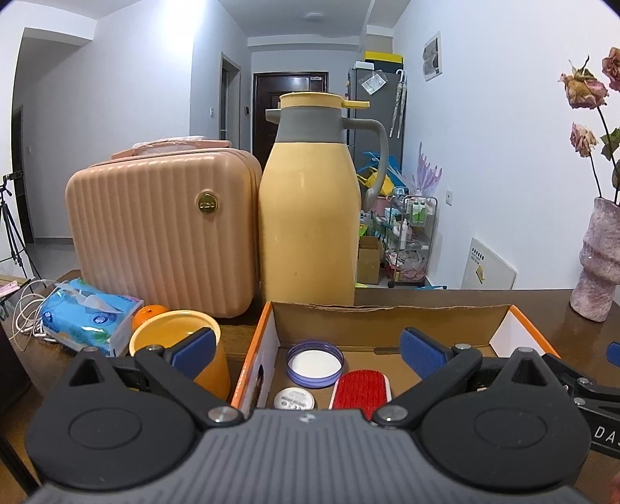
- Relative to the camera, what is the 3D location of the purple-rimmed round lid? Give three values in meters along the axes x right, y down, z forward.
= (0.007, 0.123, 0.320)
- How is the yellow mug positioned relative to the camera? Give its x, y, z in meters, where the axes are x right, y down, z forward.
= (-0.154, 0.077, 0.288)
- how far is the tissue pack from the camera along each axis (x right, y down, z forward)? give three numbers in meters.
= (-0.287, 0.072, 0.277)
